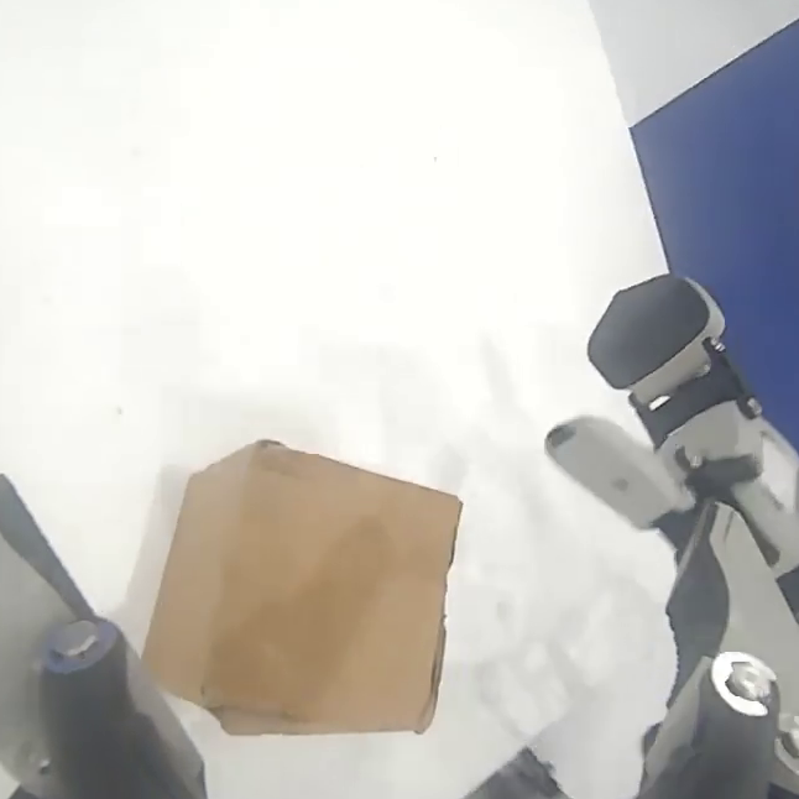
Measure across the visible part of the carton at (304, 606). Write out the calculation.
Actual size: about 8.4 cm
Opposite edges: (276, 733), (337, 461)
Size in pixels = sqrt((337 - 276)^2 + (733 - 461)^2) = 279 px
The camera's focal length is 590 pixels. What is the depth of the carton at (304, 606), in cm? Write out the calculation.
Distance from the camera = focal length * actual size / size in pixels = 590 * 8.4 / 279 = 17.8 cm
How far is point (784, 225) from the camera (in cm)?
51.9
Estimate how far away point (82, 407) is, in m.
0.222
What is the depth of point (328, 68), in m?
0.310
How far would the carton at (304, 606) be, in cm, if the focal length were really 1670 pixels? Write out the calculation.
Distance from the camera = focal length * actual size / size in pixels = 1670 * 8.4 / 279 = 50.3 cm
